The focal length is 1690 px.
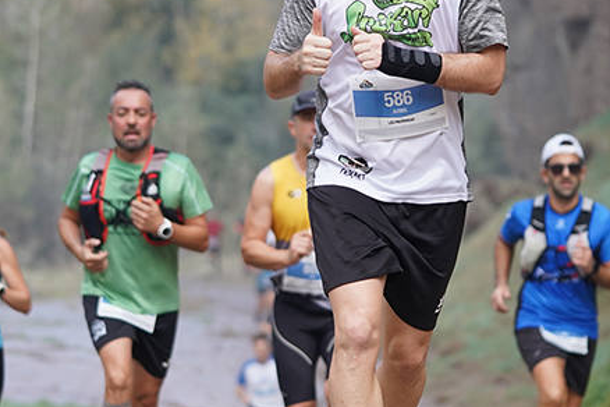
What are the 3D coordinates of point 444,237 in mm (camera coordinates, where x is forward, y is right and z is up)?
(6174, 512, -125)

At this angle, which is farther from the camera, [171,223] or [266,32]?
[266,32]

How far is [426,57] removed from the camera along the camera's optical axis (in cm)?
580

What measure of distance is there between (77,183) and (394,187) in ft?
12.4

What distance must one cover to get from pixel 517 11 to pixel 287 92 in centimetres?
2918

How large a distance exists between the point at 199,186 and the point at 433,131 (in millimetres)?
3390

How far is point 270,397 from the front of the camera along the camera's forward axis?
1543 centimetres

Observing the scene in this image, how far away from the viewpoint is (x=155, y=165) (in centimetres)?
935

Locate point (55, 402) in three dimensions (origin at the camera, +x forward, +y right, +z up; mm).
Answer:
(21553, -3209, -2547)

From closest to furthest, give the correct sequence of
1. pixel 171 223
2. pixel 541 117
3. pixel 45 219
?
pixel 171 223, pixel 541 117, pixel 45 219

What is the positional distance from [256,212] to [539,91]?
87.9 feet

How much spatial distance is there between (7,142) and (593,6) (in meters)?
17.9

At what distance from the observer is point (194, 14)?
4995 cm

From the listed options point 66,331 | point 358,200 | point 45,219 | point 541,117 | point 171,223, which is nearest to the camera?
point 358,200

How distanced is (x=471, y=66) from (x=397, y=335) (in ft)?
3.72

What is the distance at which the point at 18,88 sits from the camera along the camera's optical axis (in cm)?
4494

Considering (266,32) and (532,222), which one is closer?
(532,222)

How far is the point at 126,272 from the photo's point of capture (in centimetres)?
920

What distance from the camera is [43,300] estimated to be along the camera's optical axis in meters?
28.7

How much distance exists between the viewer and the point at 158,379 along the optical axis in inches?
373

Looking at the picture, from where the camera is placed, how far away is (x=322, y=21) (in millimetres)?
6086

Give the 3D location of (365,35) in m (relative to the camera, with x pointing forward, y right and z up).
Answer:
(5.74, 0.21, 0.57)

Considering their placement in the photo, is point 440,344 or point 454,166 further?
point 440,344
